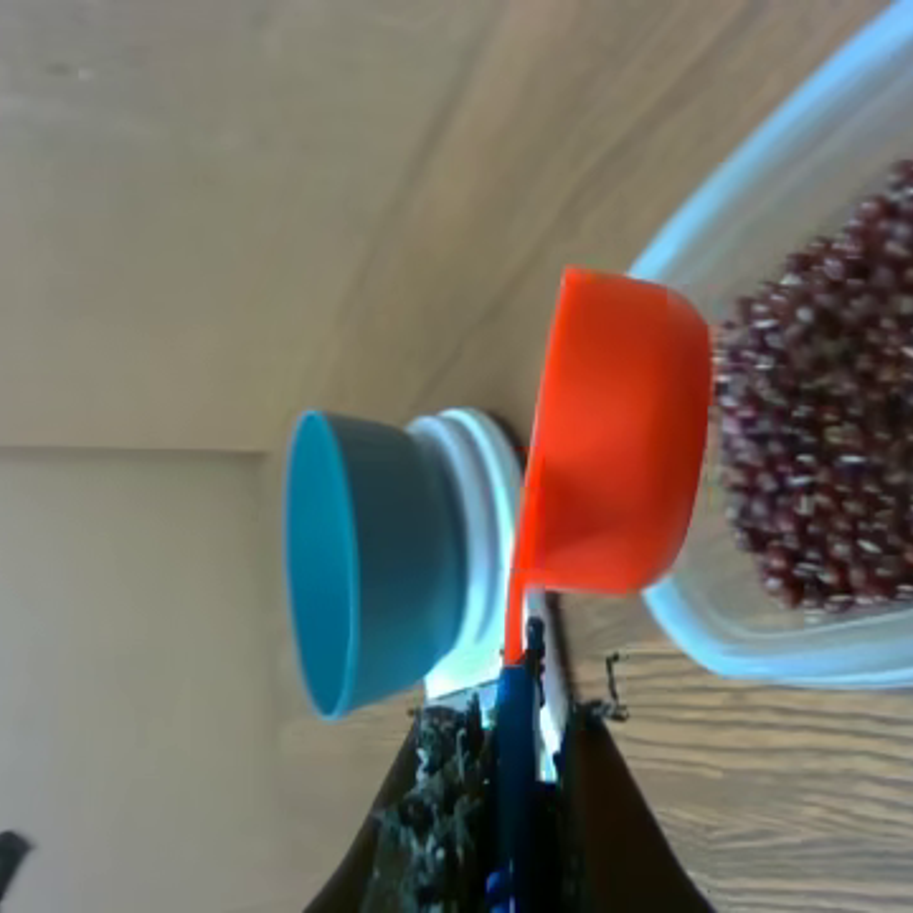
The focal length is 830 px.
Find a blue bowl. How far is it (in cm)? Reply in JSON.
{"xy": [374, 518], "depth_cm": 38.7}
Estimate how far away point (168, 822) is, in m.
1.06
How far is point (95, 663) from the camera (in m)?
1.07
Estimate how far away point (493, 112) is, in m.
0.49
